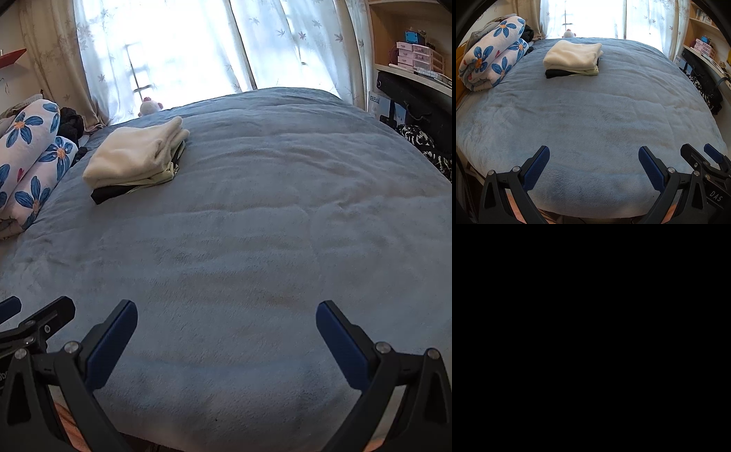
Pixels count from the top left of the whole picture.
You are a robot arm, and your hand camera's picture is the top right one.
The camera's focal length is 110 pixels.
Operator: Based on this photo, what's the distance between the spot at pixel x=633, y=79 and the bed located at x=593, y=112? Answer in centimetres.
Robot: Estimated: 28.9 centimetres.
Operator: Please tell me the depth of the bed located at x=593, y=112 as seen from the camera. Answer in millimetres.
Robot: About 313 millimetres from the camera.
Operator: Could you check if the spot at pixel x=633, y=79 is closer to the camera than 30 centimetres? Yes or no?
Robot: No
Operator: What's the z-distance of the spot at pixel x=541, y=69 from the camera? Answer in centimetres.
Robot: 51.7 centimetres.
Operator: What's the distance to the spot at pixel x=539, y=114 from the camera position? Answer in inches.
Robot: About 11.9 inches from the camera.
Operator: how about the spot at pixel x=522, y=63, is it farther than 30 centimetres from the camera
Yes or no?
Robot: Yes
